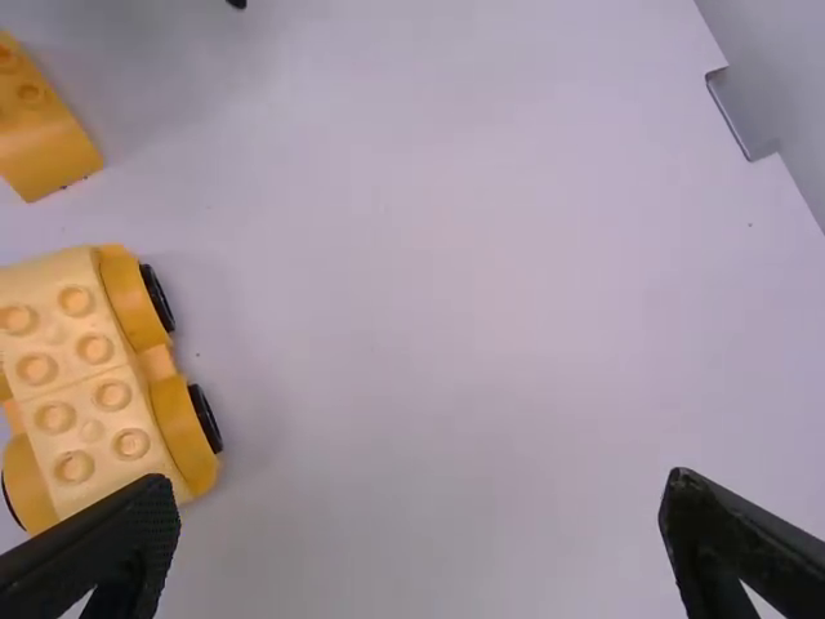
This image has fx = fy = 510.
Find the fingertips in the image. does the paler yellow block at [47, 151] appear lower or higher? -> Higher.
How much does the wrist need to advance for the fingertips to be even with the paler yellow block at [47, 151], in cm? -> Roughly 12.2 cm.
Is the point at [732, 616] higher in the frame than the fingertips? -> No.
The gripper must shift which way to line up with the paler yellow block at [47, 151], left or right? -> Left.
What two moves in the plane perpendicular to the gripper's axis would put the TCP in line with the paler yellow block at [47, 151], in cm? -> Left 13.7 cm, up 4.7 cm.
